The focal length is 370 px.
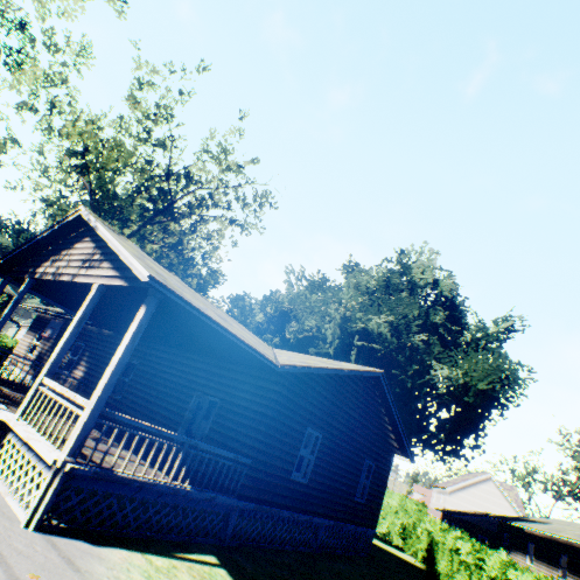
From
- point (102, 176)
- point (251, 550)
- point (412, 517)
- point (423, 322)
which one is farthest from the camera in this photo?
point (423, 322)

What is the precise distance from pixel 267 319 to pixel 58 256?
2875 centimetres

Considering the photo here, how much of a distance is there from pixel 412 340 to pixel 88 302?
33864 millimetres

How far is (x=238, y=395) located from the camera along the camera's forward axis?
11368mm

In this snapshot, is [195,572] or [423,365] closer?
[195,572]

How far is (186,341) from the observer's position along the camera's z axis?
11.8m

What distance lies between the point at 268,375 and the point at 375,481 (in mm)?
8838

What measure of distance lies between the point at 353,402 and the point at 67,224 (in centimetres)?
1169

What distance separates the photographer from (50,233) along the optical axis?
38.1ft

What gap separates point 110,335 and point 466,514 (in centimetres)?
5308

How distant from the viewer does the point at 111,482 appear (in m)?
6.87

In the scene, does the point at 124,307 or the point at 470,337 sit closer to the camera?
the point at 124,307

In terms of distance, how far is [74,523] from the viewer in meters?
6.37

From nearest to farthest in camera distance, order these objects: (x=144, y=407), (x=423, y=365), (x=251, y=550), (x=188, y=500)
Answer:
(x=188, y=500), (x=251, y=550), (x=144, y=407), (x=423, y=365)

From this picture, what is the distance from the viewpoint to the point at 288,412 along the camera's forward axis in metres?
11.1

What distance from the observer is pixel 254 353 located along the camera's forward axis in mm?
9054

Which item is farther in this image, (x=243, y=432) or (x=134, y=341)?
(x=243, y=432)

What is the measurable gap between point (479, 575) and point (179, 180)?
28.9m

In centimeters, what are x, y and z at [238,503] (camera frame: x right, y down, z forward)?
(-133, 547, 944)

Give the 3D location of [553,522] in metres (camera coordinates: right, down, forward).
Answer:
(23.12, 20.52, 34.39)

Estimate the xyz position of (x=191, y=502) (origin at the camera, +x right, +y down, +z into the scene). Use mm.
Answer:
(-2284, 4931, 8486)

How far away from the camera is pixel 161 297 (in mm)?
7443

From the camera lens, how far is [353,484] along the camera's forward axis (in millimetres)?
14724
